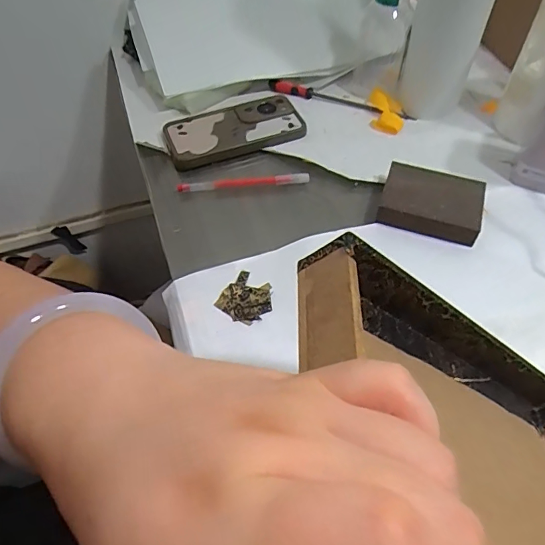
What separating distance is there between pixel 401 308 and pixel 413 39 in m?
0.43

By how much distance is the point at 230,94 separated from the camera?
591mm

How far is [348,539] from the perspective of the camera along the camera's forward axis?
8.8 cm

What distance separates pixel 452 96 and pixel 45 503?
2.013 ft

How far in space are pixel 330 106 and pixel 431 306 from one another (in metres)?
0.42

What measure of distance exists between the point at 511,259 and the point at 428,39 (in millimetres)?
280

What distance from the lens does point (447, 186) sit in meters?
0.47

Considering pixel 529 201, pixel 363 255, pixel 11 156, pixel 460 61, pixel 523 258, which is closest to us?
pixel 363 255

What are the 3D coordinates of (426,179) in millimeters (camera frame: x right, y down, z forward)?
(160, -96, 478)

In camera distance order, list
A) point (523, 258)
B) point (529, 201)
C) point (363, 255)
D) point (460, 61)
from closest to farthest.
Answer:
1. point (363, 255)
2. point (523, 258)
3. point (529, 201)
4. point (460, 61)

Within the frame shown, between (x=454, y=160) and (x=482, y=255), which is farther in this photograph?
(x=454, y=160)

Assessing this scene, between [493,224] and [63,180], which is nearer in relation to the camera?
[493,224]

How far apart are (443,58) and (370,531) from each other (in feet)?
1.88

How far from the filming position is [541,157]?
469mm

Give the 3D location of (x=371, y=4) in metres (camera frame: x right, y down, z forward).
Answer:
(0.117, -0.316, 0.541)

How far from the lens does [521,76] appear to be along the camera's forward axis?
1.660 ft

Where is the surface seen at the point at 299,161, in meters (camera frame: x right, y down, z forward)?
(0.031, -0.126, 0.525)

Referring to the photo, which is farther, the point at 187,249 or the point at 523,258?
the point at 187,249

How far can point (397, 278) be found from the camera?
0.23m

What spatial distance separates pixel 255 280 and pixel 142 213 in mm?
597

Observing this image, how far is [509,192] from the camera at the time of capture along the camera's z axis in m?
0.49

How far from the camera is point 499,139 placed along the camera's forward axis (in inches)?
21.54

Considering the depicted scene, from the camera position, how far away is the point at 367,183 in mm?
502
